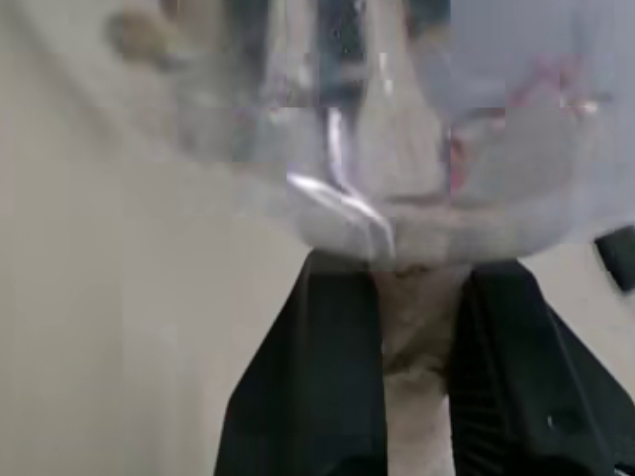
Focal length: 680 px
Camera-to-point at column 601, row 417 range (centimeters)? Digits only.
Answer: 6.5
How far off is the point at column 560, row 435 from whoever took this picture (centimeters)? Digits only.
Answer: 6.2
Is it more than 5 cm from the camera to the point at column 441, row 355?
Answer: yes
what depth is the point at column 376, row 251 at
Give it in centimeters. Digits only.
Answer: 7.6
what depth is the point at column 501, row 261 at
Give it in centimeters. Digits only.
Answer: 7.9
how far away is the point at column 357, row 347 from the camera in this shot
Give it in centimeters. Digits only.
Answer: 6.7
